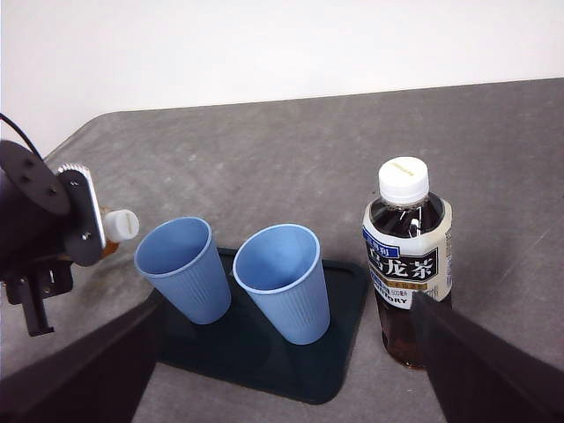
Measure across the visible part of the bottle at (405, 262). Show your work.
Actual span ≈ 5.6 cm
Edge pixels: (368, 262), (450, 262)
Span in the image = 450 - 368 = 82 px
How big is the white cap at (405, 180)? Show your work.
Actual span ≈ 2.9 cm
Edge pixels: (379, 180), (427, 180)
Span in the image = 427 - 379 = 48 px
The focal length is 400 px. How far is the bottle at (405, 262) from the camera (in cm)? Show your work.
Depth = focal length * actual span / span in the image = 400 * 5.6 / 82 = 27.3 cm
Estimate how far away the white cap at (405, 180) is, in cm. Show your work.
Depth = focal length * actual span / span in the image = 400 * 2.9 / 48 = 24.2 cm
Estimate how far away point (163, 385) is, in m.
0.414
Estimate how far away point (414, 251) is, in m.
0.259
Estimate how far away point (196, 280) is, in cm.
39.8
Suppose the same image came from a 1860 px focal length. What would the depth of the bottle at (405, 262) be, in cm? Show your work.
Depth = focal length * actual span / span in the image = 1860 * 5.6 / 82 = 127.0 cm
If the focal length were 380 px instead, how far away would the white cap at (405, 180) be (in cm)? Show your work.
Depth = focal length * actual span / span in the image = 380 * 2.9 / 48 = 23.0 cm
